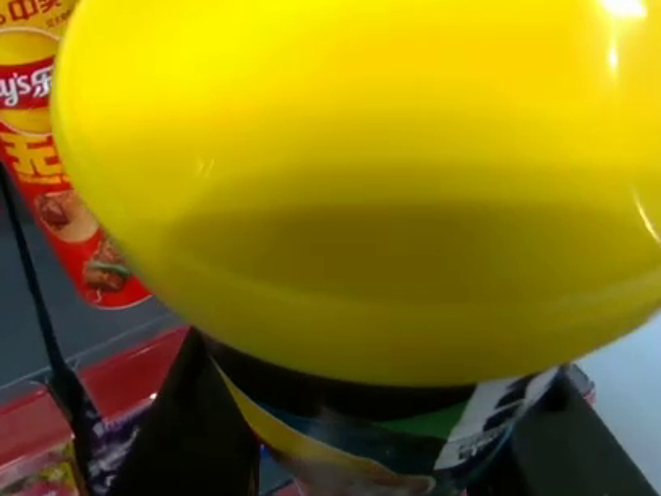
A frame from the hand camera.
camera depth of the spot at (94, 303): 0.329 m.
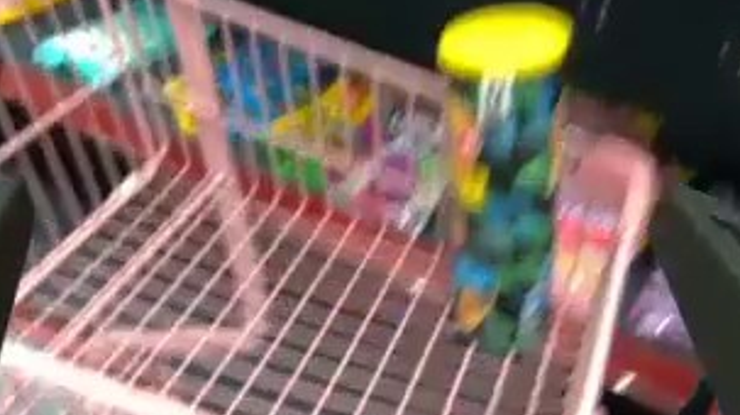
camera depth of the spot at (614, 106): 0.911 m.
